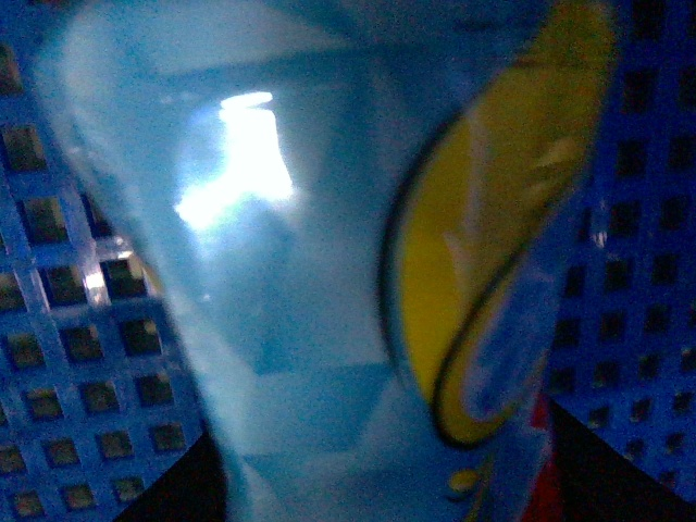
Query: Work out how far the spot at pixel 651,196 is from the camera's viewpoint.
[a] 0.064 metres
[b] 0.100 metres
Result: [b] 0.100 metres
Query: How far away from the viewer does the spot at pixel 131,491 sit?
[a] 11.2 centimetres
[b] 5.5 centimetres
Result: [a] 11.2 centimetres
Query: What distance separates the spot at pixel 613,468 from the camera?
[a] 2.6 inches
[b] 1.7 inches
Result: [a] 2.6 inches
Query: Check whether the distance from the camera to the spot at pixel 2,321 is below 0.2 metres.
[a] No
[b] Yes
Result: [b] Yes
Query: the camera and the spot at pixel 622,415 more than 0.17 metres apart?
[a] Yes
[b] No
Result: [b] No
